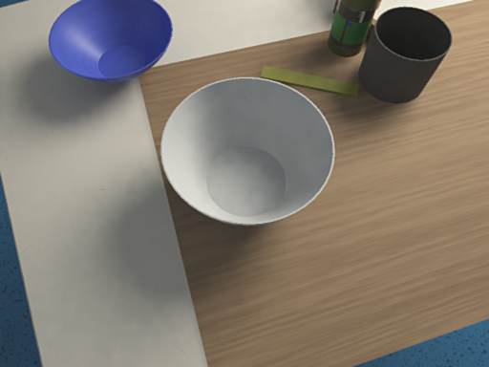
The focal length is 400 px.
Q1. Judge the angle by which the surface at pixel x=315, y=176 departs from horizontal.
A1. 65 deg

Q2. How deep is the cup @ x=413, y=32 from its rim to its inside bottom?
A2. 2.9 in

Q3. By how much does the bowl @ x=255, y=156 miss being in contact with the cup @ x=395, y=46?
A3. 4.9 in

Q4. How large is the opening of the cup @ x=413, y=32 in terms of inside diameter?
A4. 3.5 in

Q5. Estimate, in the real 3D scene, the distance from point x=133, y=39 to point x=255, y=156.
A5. 9.8 in

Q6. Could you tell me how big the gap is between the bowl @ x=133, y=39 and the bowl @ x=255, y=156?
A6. 3.5 in

